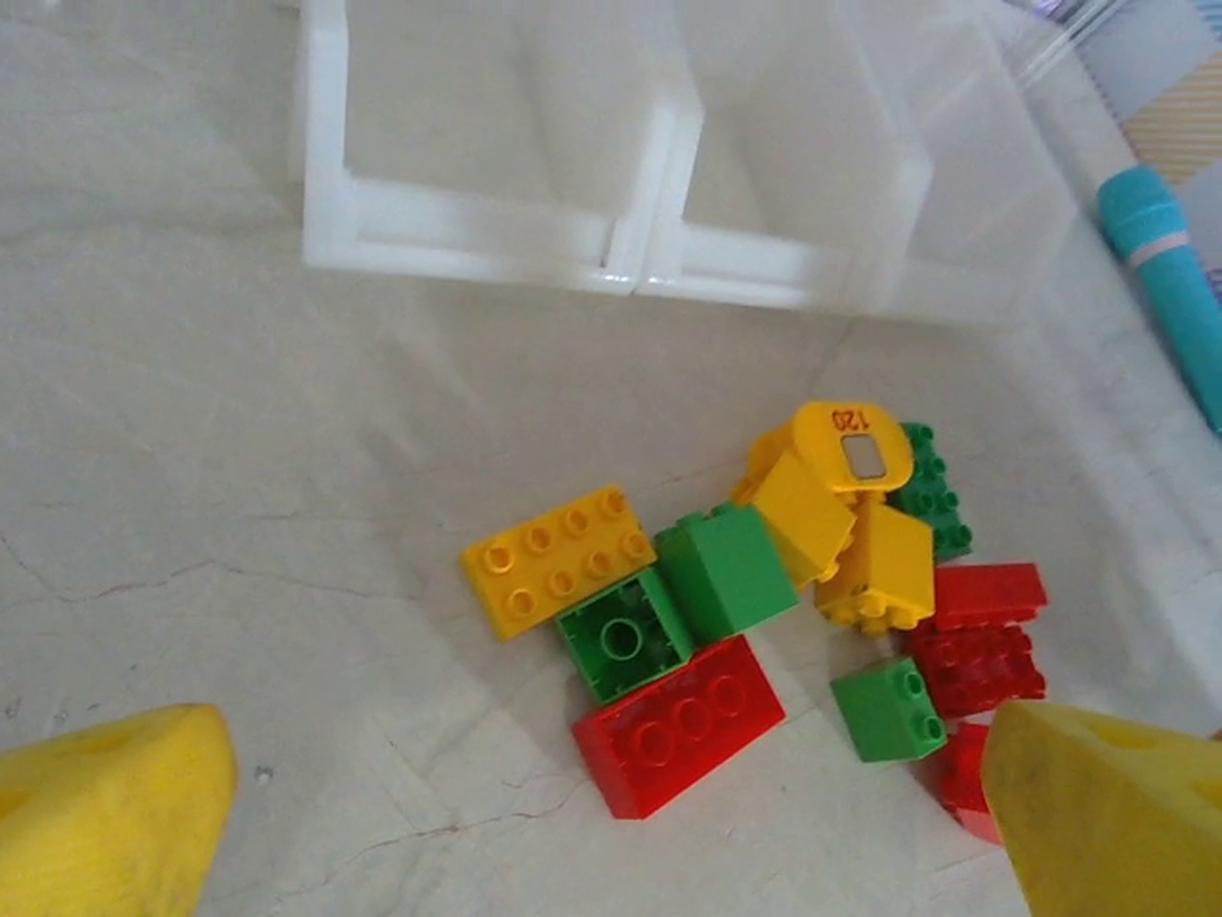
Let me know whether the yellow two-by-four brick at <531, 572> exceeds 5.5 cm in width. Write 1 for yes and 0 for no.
0
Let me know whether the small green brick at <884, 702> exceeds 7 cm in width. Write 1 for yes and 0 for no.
0
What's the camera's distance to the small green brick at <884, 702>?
26.8 cm
